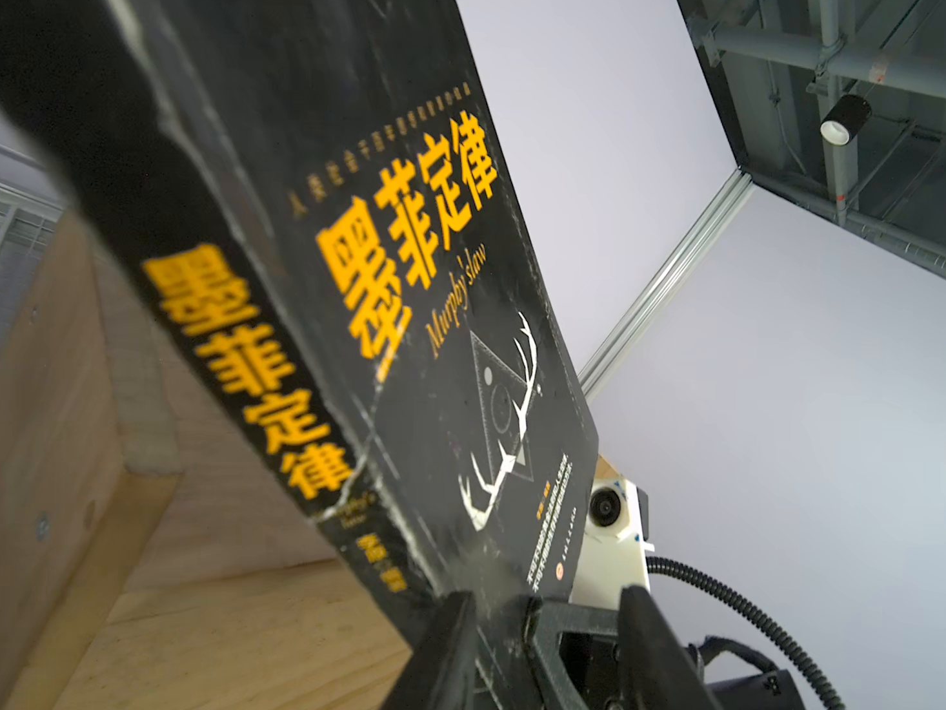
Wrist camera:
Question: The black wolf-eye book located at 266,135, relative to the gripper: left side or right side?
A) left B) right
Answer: A

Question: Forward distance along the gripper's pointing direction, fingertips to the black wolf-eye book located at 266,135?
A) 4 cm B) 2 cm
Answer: B

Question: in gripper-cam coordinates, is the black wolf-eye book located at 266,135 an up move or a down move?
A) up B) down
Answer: A

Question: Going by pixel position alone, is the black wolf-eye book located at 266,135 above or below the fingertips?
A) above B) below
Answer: A

